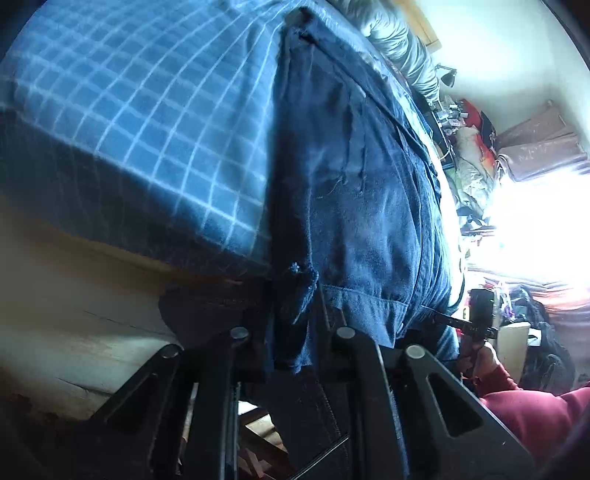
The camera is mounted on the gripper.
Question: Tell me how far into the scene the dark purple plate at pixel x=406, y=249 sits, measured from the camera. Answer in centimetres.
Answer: not in view

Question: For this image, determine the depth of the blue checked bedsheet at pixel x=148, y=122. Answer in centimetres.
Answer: 8.7 cm

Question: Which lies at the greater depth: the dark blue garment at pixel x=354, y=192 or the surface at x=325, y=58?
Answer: the surface at x=325, y=58

